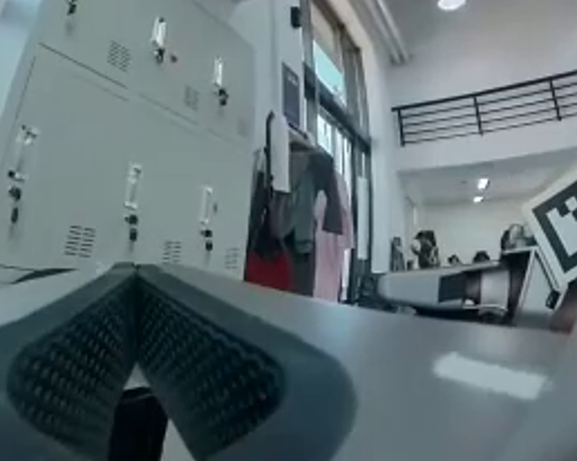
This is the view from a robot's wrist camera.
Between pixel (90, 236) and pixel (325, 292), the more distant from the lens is pixel (325, 292).
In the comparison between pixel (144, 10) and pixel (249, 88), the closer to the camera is pixel (144, 10).
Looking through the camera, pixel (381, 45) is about 22 ft away.
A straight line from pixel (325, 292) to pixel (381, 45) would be 21 ft long.
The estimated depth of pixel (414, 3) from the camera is 20 ft.
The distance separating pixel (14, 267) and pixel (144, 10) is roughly 2 ft.
